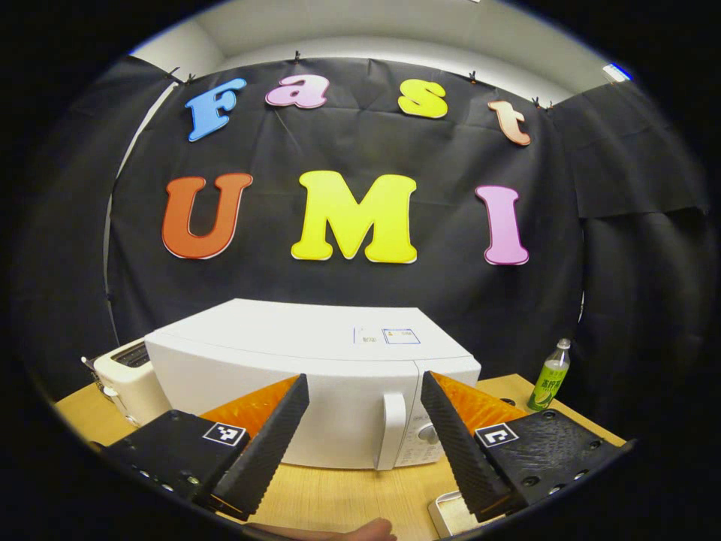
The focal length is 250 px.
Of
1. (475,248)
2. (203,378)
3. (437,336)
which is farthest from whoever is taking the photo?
(475,248)

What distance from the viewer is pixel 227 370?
0.199m

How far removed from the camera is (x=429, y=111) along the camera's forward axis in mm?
651

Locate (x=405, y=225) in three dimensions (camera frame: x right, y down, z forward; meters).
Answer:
(0.123, -0.141, 0.646)

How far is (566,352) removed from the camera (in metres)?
0.310

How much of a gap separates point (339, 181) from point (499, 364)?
79.4 cm

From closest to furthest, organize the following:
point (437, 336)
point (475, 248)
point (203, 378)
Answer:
point (203, 378)
point (437, 336)
point (475, 248)

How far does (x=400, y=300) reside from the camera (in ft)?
2.093

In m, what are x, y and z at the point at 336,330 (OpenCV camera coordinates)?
(-0.035, 0.097, 0.328)

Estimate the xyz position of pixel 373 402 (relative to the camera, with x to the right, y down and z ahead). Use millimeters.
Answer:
(12, 150, 208)

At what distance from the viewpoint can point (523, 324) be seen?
0.611 meters

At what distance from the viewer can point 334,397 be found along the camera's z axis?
20.4cm

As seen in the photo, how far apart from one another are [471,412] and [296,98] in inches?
38.13

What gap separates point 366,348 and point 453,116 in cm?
88.5

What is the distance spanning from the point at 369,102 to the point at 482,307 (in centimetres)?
85.4

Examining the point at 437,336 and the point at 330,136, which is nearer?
the point at 437,336

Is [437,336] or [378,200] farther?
[378,200]

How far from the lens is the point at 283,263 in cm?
62.7

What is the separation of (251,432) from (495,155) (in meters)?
0.928

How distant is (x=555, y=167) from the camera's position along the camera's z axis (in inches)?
24.71

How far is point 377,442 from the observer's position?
0.210m

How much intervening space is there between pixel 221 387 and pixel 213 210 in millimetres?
589

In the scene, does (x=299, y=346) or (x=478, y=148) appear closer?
(x=299, y=346)
